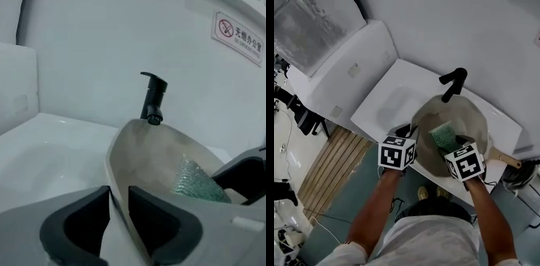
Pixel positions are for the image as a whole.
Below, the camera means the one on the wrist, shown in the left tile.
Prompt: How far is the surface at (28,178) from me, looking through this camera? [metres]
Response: 0.180 metres.

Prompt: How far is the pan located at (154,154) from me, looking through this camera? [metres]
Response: 0.253 metres.

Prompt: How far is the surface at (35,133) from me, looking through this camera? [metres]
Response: 0.271 metres.

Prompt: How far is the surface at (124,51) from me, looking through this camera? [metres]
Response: 0.312 metres.

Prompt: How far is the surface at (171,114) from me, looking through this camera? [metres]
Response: 0.393 metres.

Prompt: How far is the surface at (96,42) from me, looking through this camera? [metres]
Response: 0.296 metres.

